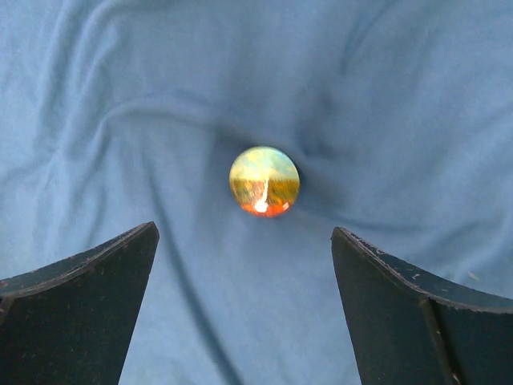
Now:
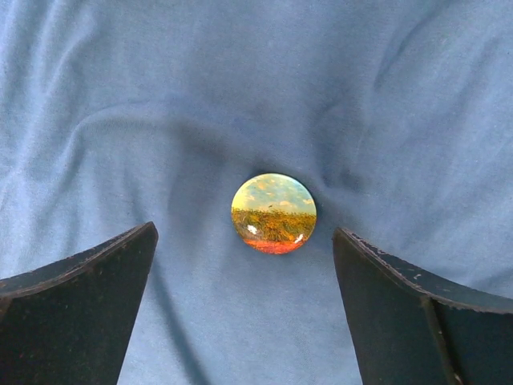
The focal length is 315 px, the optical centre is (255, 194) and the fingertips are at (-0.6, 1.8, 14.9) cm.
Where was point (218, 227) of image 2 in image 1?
[219, 196]
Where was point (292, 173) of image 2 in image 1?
[276, 146]
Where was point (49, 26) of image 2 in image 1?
[83, 41]
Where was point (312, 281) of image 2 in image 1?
[302, 242]
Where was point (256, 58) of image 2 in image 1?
[244, 56]
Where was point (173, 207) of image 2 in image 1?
[182, 181]
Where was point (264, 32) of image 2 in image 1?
[249, 35]
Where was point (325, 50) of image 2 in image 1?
[299, 45]
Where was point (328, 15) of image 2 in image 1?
[299, 18]
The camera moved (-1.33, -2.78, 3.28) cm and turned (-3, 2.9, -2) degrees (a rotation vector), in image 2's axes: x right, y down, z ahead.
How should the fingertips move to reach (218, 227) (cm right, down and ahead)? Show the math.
Same point in image 1: (219, 196)
Lens distortion: small
With the camera's turn undone = (219, 196) rotated by (3, -2.9, 2) degrees = (203, 178)
Parallax in y = 178 − 227 = -49 px
Pixels from centre = 178 − 194 = -16 px
Depth = (focal length × move down − pixels from centre × move ahead) ÷ parallax = (315 × (-2.78) − (-16) × 3.28) ÷ (-49) = (-875.7 − (-52.48)) ÷ (-49) = -823.22 ÷ (-49) = 16.8 cm
Right of the camera = (x − centre x) × depth ÷ focal length = (218 − 255) × 16.8 ÷ 315 = -2.0 cm
Down from the camera = (y − centre y) × depth ÷ focal length = (227 − 194) × 16.8 ÷ 315 = 1.8 cm
From the fingertips = (right, down, depth) − fingertips = (-2.0, 1.8, 16.8) − (-0.6, 1.8, 14.9) = (-1.4, 0.0, 1.9) cm
Would closing now pinch that exact spot? maybe
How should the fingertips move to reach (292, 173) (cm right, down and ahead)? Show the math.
Same point in image 1: (276, 146)
Lens distortion: small
With the camera's turn undone = (276, 146) rotated by (3, -2.9, 2) degrees = (262, 130)
Parallax in y = 130 − 173 = -43 px
Pixels from centre = 130 − 194 = -64 px
Depth = (focal length × move down − pixels from centre × move ahead) ÷ parallax = (315 × (-2.78) − (-64) × 3.28) ÷ (-43) = (-875.7 − (-209.92)) ÷ (-43) = -665.78 ÷ (-43) = 15.5 cm
Right of the camera = (x − centre x) × depth ÷ focal length = (292 − 255) × 15.5 ÷ 315 = 1.8 cm
Down from the camera = (y − centre y) × depth ÷ focal length = (173 − 194) × 15.5 ÷ 315 = -1.0 cm
From the fingertips = (right, down, depth) − fingertips = (1.8, -1.0, 15.5) − (-0.6, 1.8, 14.9) = (2.4, -2.8, 0.6) cm
Would closing now pinch that exact spot? no
